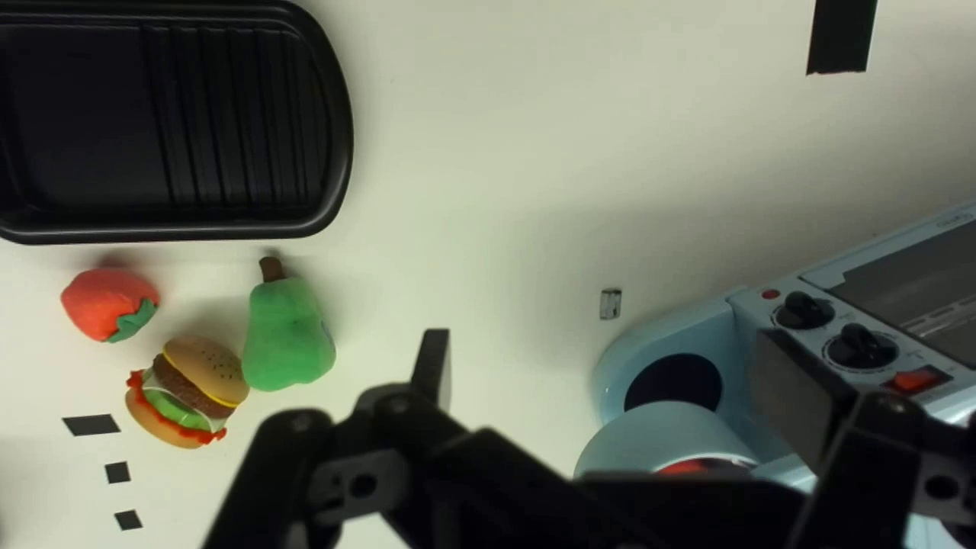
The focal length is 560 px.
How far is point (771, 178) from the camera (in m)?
0.460
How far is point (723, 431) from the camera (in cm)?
32.8
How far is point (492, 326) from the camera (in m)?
0.470
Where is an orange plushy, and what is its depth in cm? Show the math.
Pixel: (110, 300)
Edge pixels: (81, 273), (138, 329)
Size in pixels = √((138 − 81)² + (329 − 273)²) = 80 px
Real size ≈ 5.3 cm
Depth = focal length × real size ÷ size in pixels = 560 × 5.3 ÷ 80 = 37.1 cm
